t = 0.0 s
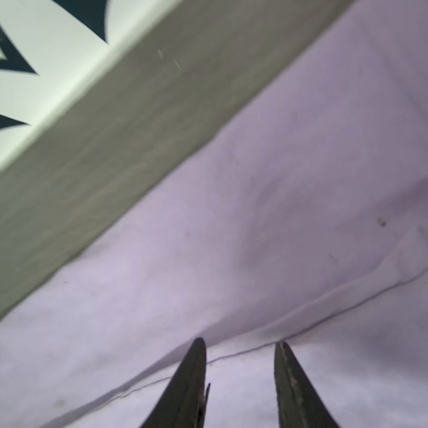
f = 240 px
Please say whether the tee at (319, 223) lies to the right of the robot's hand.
Yes
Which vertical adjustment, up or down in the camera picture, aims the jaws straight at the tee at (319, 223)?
up
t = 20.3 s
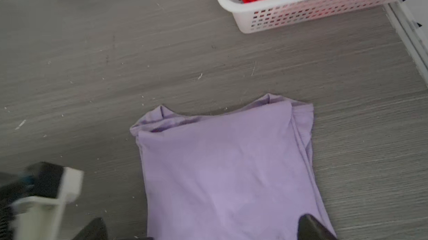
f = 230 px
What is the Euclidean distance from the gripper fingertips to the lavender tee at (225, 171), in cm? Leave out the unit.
25.1
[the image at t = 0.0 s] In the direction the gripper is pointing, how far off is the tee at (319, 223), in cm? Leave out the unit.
3.6
